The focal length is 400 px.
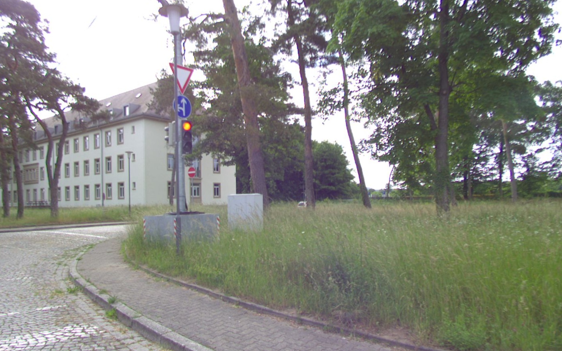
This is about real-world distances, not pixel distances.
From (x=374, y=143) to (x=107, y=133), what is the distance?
44261 millimetres

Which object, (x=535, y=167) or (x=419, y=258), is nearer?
(x=419, y=258)

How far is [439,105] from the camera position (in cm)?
2043

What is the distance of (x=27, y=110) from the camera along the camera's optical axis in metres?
25.6

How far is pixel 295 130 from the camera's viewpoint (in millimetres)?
15957

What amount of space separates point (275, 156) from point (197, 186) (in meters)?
29.4

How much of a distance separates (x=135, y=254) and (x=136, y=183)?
42.0 metres

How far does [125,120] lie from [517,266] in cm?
5074

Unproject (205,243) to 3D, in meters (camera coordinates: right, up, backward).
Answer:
(-1.54, -1.35, -7.96)

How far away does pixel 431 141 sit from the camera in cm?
1806

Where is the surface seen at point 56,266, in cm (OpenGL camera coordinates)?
(-578, -227, -980)

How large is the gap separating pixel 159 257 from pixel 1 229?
21.4 metres

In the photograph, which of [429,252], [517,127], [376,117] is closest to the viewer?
[429,252]

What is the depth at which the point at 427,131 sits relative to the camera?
18.2 metres

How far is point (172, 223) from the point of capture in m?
9.30

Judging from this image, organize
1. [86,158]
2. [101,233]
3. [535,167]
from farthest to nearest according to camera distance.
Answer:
[535,167] > [86,158] > [101,233]

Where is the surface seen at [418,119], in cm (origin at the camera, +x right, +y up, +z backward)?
(667, 263, -2040)

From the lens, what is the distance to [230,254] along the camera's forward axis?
676cm

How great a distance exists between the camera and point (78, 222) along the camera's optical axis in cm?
2795

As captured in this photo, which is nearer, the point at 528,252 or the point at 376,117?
the point at 528,252

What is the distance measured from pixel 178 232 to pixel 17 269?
408 cm

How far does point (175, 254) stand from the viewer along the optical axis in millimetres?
8241

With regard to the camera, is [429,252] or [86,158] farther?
[86,158]
